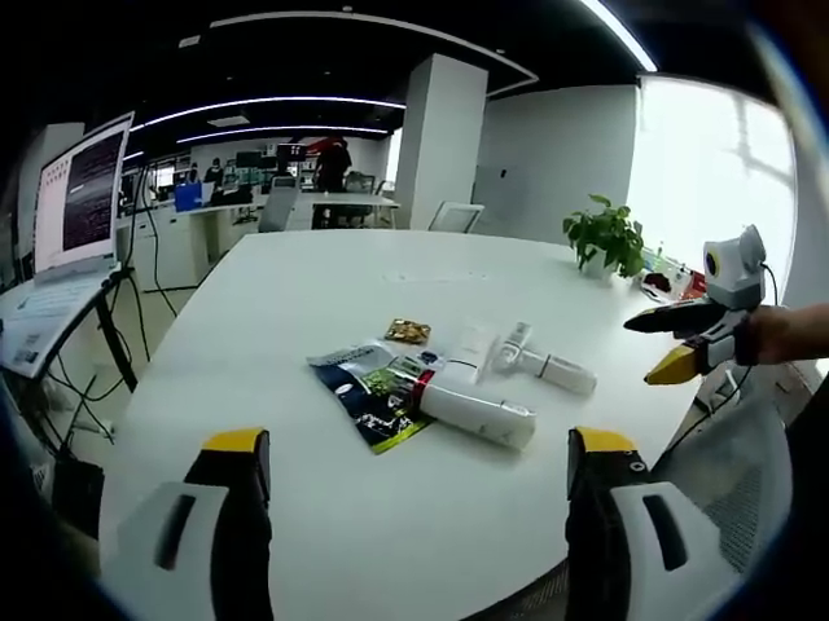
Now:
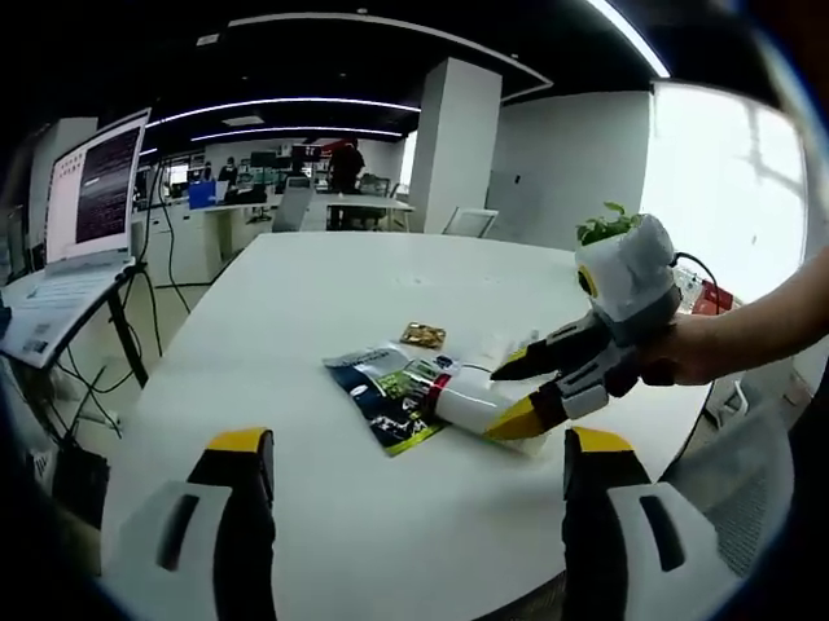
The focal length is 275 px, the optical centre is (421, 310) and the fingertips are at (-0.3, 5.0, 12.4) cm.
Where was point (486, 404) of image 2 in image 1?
[471, 399]
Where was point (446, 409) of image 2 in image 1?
[430, 405]
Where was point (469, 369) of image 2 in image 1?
[455, 364]
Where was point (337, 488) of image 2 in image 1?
[325, 487]
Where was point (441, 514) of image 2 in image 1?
[431, 511]
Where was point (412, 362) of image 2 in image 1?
[396, 359]
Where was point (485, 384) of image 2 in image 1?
[470, 379]
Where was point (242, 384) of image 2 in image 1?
[230, 386]
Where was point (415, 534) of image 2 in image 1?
[405, 532]
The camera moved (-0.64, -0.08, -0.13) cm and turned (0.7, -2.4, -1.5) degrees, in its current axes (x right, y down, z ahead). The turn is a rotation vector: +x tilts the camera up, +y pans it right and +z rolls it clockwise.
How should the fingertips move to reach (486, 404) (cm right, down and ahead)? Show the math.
In image 1: (471, 399)
Lens distortion: small
Without the rotation = (471, 399) rotated by (-0.7, 2.4, 1.5) degrees = (481, 405)
Shift in x = 481 - 486 = -5 px, too small to triangulate
Estimated depth ~ 25.6 cm
Right of the camera ~ 6.5 cm
Down from the camera ~ 9.4 cm
Offset = (right, down, depth) - fingertips = (6.5, 9.4, 25.6) - (-0.3, 5.0, 12.4) = (6.8, 4.4, 13.2) cm
If I closed now, would that point be between the fingertips? no
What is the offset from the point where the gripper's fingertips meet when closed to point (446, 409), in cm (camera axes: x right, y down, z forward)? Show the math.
In image 1: (430, 405)
Lens distortion: small
Without the rotation = (430, 405) rotated by (-0.7, 2.4, 1.5) degrees = (439, 409)
Shift in x = 439 - 446 = -7 px, too small to triangulate
Estimated depth ~ 26.4 cm
Right of the camera ~ 2.5 cm
Down from the camera ~ 10.1 cm
Offset = (right, down, depth) - fingertips = (2.5, 10.1, 26.4) - (-0.3, 5.0, 12.4) = (2.8, 5.1, 14.0) cm
If I closed now, would that point be between the fingertips? no
